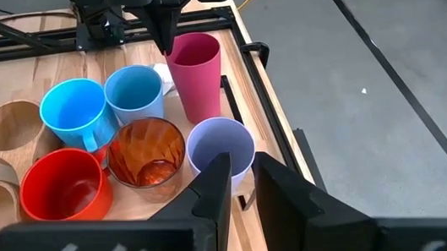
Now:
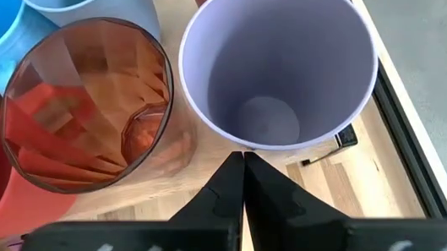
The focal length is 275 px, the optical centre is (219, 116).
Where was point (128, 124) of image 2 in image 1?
[142, 168]
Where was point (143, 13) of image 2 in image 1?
[160, 112]
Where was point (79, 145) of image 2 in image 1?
[125, 176]
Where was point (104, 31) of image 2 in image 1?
[151, 122]
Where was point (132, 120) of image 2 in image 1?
[144, 166]
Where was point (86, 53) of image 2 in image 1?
[139, 131]
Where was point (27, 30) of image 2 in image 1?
[103, 116]
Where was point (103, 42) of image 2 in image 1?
[149, 127]
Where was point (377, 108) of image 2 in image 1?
hidden
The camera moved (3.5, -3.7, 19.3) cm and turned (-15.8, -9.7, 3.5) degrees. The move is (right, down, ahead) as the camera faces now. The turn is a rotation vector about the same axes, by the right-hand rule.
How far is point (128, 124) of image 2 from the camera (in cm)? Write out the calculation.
Match in image 1: (142, 168)
Lens distortion: small
Corrected for the turn = (142, 168) rotated by (15.8, 9.7, -3.5) degrees = (192, 94)
Disparity in x = 192 − 128 = 64 px
Pixels from centre = 192 − 219 = -27 px
Depth = (focal length × move right − pixels from centre × move ahead) ÷ disparity = (275 × 3.5 − (-27) × 19.3) ÷ 64 = (962.5 − (-521.1)) ÷ 64 = 1483.6 ÷ 64 = 23.2 cm
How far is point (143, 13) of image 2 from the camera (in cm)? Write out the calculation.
Match in image 1: (160, 112)
Lens distortion: small
Corrected for the turn = (160, 112) rotated by (15.8, 9.7, -3.5) degrees = (204, 37)
Disparity in x = 204 − 143 = 61 px
Pixels from centre = 204 − 219 = -15 px
Depth = (focal length × move right − pixels from centre × move ahead) ÷ disparity = (275 × 3.5 − (-15) × 19.3) ÷ 61 = (962.5 − (-289.5)) ÷ 61 = 1252 ÷ 61 = 20.5 cm
